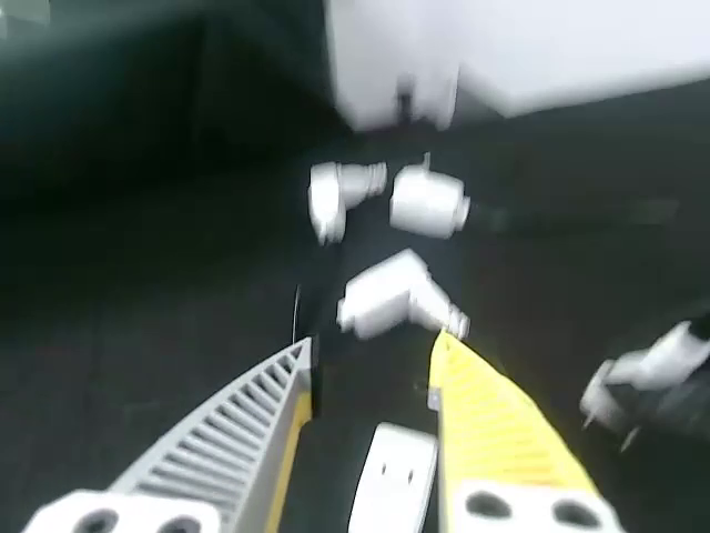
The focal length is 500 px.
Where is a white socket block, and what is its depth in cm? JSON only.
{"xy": [391, 480], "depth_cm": 22.9}
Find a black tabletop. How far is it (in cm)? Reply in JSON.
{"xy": [134, 289], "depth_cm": 33.1}
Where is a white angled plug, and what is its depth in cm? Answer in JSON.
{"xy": [388, 302], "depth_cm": 29.5}
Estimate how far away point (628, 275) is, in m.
0.30
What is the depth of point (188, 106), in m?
0.41
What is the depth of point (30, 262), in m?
0.36
